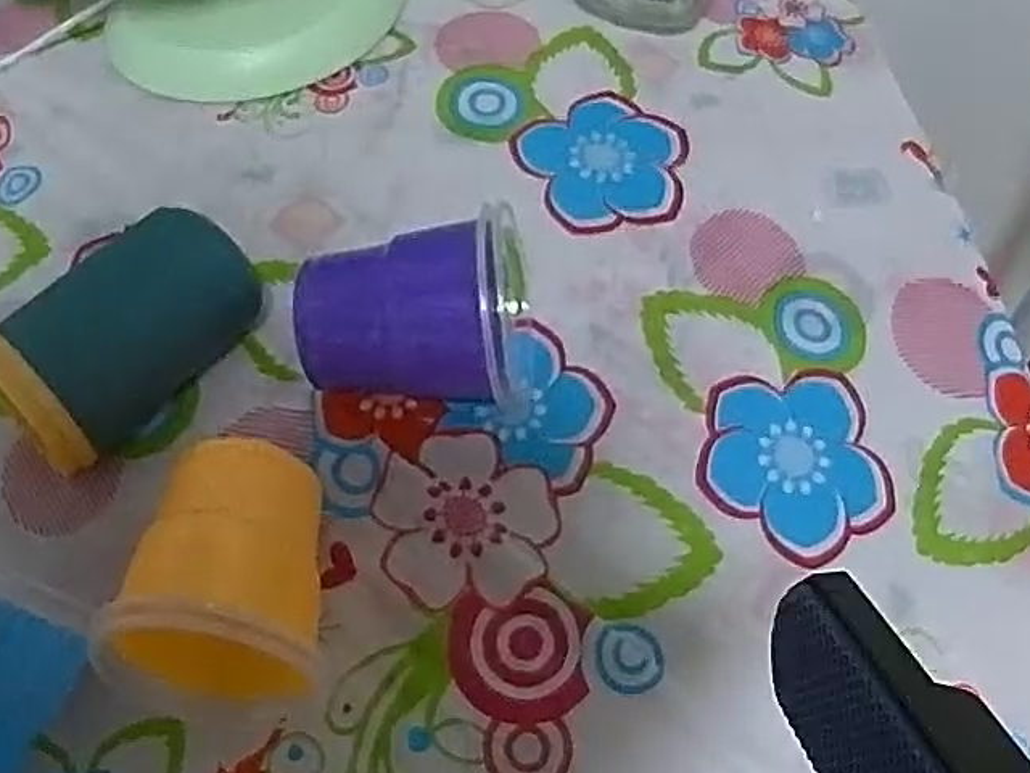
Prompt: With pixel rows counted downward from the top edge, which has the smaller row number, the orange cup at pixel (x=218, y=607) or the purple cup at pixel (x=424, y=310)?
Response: the purple cup

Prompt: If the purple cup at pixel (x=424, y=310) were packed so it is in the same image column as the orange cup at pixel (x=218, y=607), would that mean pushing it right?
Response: no

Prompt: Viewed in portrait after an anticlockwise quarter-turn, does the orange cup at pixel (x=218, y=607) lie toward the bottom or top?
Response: bottom

